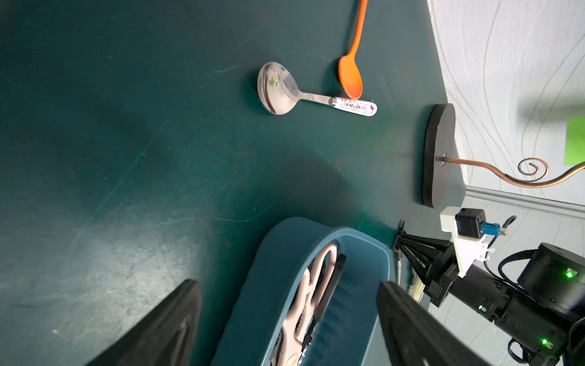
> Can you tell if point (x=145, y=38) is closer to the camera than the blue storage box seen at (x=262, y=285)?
yes
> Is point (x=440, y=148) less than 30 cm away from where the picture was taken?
no
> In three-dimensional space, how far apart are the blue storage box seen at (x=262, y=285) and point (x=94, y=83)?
152 mm
